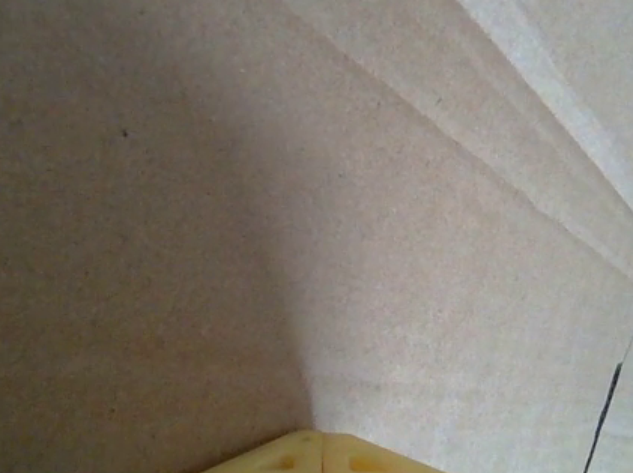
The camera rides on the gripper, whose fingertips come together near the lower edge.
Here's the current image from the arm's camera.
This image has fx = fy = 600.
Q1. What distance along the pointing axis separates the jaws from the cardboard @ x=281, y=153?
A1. approximately 0.8 cm

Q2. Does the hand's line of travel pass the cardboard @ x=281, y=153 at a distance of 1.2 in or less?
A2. no

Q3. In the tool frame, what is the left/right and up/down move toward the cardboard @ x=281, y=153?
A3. left: 0.5 cm, then up: 4.8 cm

